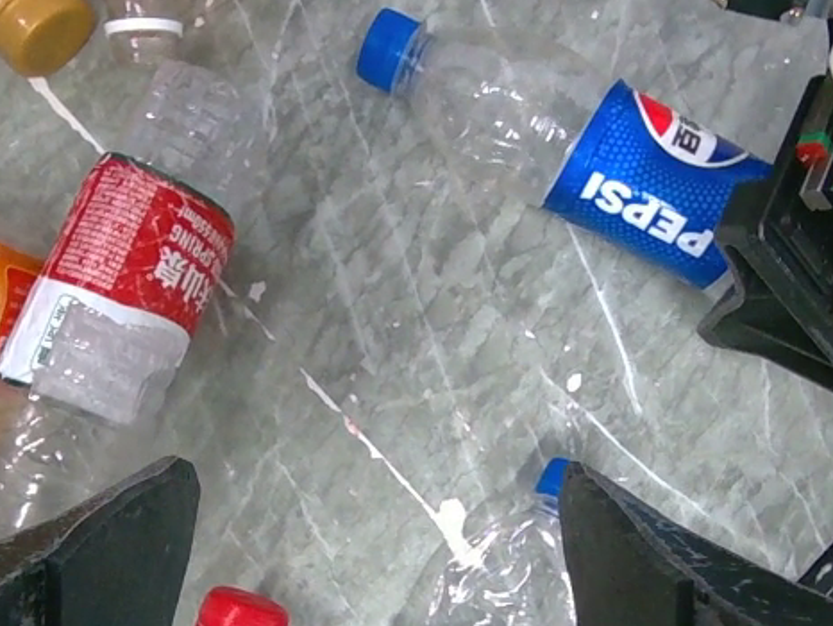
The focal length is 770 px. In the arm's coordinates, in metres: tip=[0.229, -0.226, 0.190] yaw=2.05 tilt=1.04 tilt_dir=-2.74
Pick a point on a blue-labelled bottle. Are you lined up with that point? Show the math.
Blue-labelled bottle: pixel (549, 133)
Spot straight below the gripper: (340, 486)
Error right in the picture ≈ 0.088 m
Error up in the picture ≈ 0.157 m
Picture right, in the arm's axes = (cos(yaw), sin(yaw)) = (cos(2.05), sin(2.05)) = (-0.461, 0.887)
Picture up, in the arm's axes = (-sin(yaw), cos(yaw)) = (-0.887, -0.461)
Move = error right × picture right + error up × picture up = 0.088 × (-0.461, 0.887) + 0.157 × (-0.887, -0.461) = (-0.180, 0.006) m
New position = tip + move = (0.229, -0.226) + (-0.180, 0.006) = (0.049, -0.220) m
Length of the move = √((-0.180)² + 0.006²) = 0.180 m
Lined up (within 0.02 m)? 0.180 ≥ 0.02, so no
